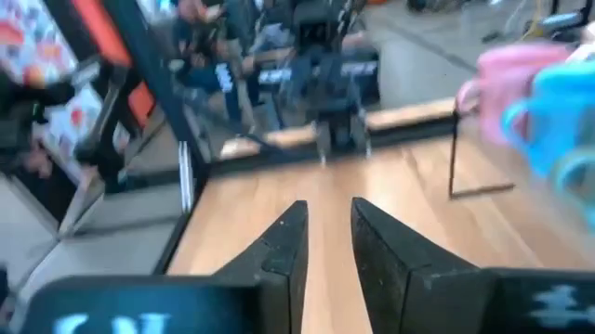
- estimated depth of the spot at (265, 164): 74 centimeters
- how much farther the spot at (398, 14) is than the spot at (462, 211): 488 centimeters
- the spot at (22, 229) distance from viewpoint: 210 centimeters
